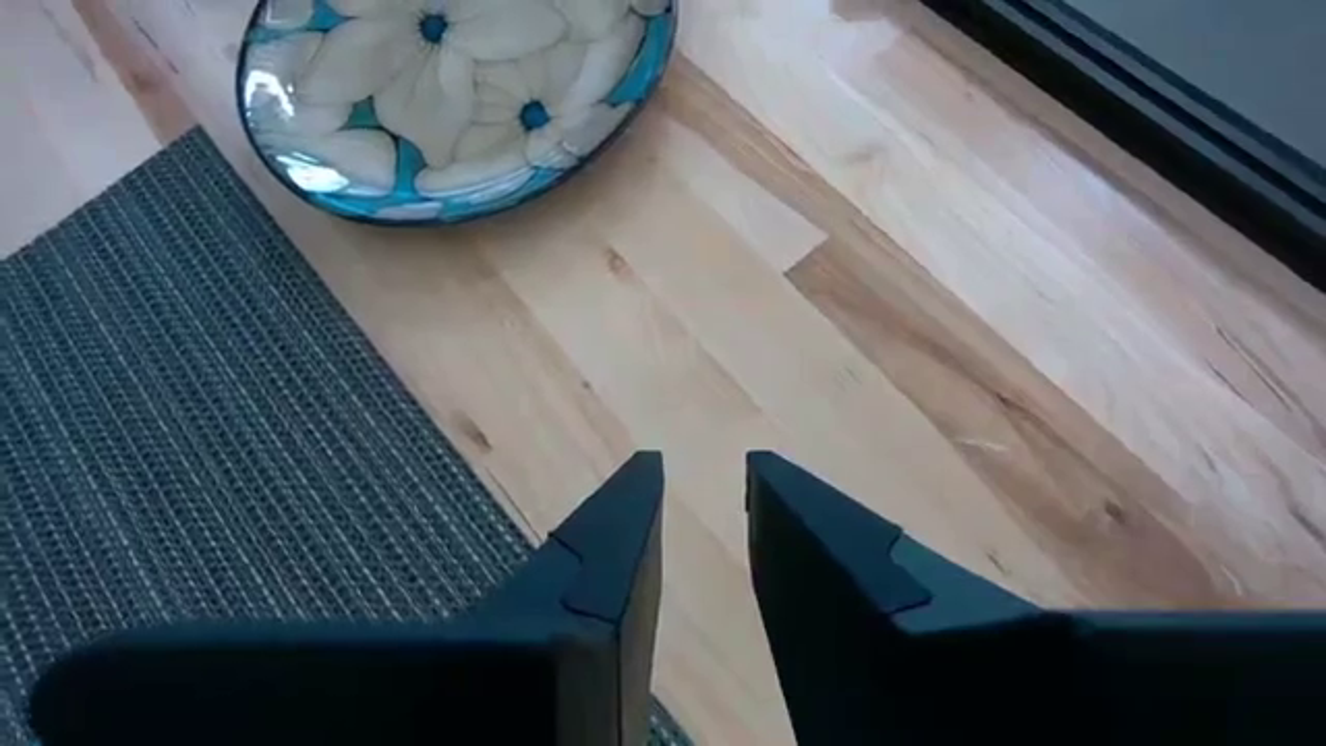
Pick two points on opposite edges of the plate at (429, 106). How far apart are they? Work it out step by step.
True size ≈ 18.7 cm
Edges: (241, 111), (635, 111)
Size in pixels = 635 - 241 = 394 px
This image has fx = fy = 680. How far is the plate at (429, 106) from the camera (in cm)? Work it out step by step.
Distance from the camera = focal length * true size / size in pixels = 680 * 18.7 / 394 = 32.3 cm
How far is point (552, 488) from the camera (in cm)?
26.7
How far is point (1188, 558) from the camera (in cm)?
23.6
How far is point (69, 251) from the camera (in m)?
0.329
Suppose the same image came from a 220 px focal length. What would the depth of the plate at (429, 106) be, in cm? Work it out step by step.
Distance from the camera = focal length * true size / size in pixels = 220 * 18.7 / 394 = 10.4 cm
